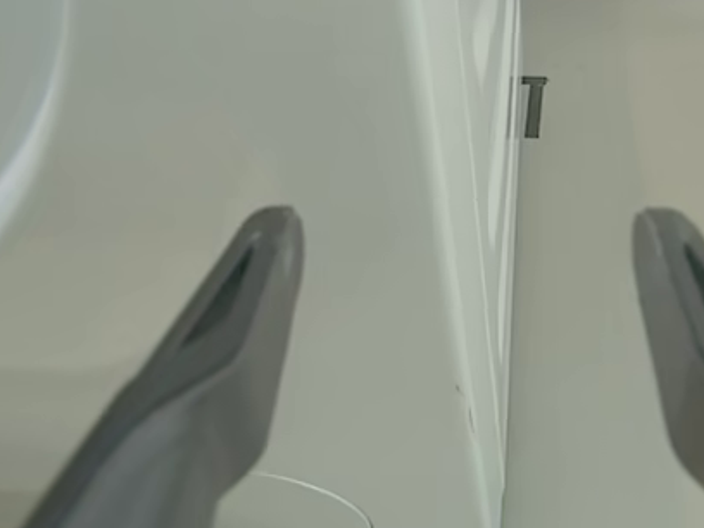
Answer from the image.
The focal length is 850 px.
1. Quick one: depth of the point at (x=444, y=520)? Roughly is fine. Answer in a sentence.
The point at (x=444, y=520) lies at roughly 371 mm from the camera.
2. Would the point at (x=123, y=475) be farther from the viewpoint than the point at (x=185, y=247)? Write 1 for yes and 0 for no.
0
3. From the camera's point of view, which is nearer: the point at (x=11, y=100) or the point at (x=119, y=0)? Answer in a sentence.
Measured from the camera, the closer of the point at (x=11, y=100) and the point at (x=119, y=0) is the point at (x=119, y=0).
